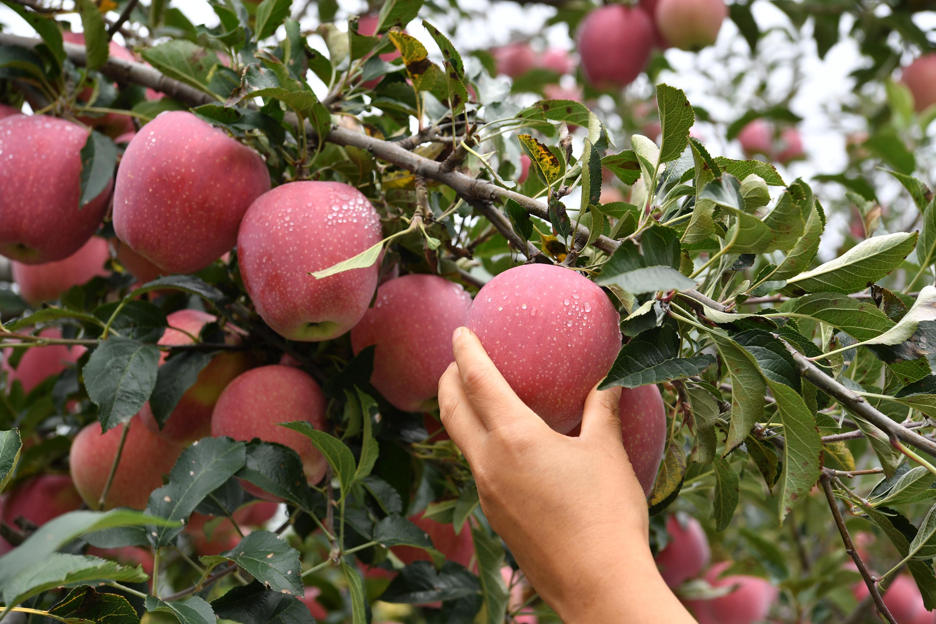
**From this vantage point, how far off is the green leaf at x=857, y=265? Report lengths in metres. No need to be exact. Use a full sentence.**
The distance between the lens and the green leaf at x=857, y=265 is 0.55m.

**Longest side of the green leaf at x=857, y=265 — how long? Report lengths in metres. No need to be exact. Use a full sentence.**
A ruler laid along the green leaf at x=857, y=265 would read about 0.08m.

